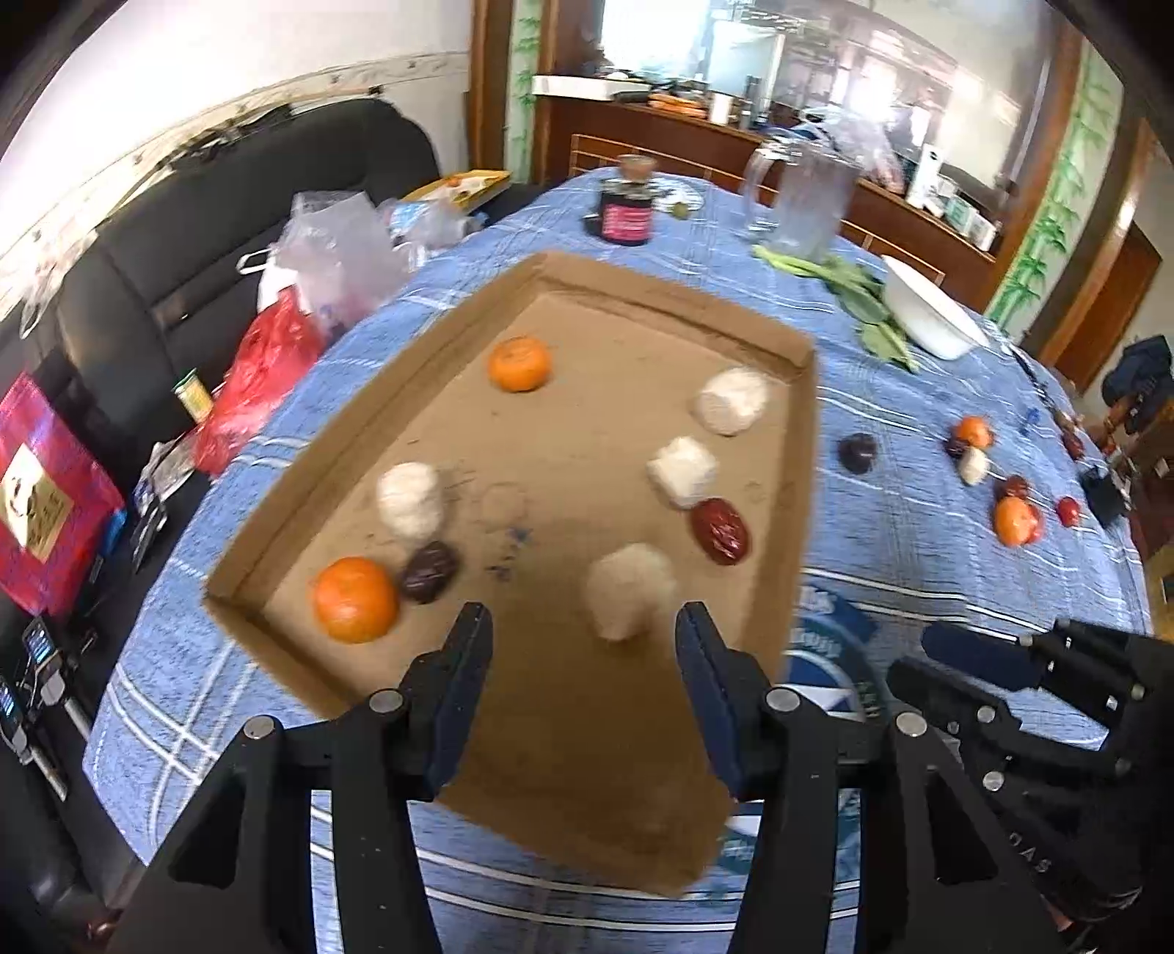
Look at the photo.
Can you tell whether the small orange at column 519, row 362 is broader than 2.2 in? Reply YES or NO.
NO
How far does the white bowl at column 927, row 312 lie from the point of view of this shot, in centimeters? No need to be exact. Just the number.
32
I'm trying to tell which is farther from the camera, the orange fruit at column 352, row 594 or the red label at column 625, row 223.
red label
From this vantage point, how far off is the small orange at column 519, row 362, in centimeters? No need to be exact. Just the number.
23
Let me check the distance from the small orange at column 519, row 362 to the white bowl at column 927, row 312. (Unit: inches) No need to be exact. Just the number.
16
